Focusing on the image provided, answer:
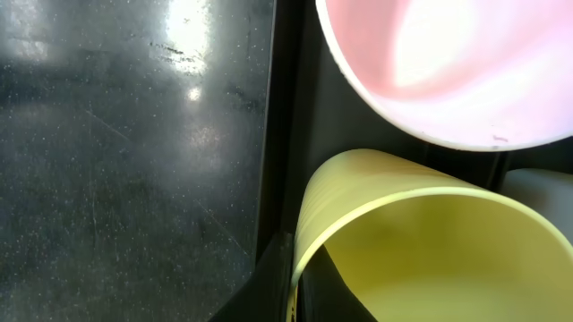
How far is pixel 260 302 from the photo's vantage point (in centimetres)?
6.3

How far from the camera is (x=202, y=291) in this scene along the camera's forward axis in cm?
18.1

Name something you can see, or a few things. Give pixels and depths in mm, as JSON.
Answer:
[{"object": "pink cup", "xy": [448, 62], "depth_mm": 126}, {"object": "yellow cup", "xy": [421, 241], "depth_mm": 132}]

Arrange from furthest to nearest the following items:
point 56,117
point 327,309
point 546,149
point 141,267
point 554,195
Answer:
1. point 141,267
2. point 56,117
3. point 546,149
4. point 554,195
5. point 327,309

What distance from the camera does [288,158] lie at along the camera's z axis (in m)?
0.149

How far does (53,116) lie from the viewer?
0.157 metres

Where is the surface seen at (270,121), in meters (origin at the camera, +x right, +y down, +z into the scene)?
(-0.005, -0.020, 0.144)

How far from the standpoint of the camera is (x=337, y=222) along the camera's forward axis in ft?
0.233

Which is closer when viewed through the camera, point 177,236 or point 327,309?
point 327,309

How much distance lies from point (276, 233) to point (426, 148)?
9.0 cm

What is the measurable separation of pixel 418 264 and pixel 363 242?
0.089 ft

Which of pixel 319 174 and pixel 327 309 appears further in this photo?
pixel 319 174

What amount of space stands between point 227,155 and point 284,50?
0.200 ft

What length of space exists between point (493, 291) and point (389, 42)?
0.105 meters

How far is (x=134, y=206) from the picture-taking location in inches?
6.64

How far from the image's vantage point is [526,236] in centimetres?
8.3

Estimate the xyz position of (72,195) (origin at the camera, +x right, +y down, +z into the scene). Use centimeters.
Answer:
(-12.3, 2.0, 16.9)

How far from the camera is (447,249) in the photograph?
0.392ft
